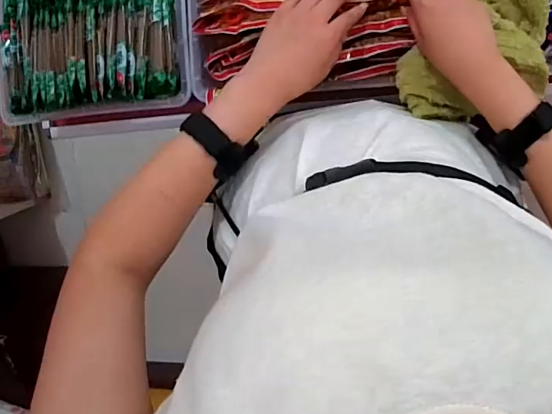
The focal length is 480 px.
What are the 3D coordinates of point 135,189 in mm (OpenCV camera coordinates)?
(-112, -11, 368)

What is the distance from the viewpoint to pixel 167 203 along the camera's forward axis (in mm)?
369

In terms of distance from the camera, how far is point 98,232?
14.30 inches

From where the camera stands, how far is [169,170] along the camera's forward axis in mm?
376

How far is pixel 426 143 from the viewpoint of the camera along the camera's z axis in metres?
0.38

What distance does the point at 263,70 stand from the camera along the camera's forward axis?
409 mm

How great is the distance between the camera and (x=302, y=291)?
0.23m

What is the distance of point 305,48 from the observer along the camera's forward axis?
0.41 meters

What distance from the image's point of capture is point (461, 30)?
370 mm

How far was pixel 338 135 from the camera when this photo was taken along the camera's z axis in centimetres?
39.4
